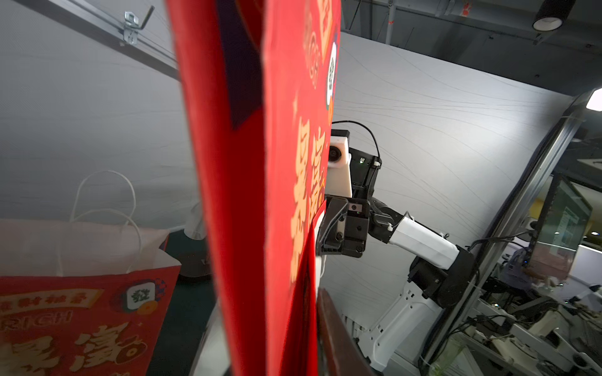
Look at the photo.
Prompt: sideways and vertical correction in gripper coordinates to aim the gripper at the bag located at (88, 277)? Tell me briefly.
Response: Shift 0.26 metres left and 0.13 metres down.

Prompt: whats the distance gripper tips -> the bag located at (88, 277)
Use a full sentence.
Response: From the end effector fingertips to the bag located at (88, 277) it is 0.32 metres.

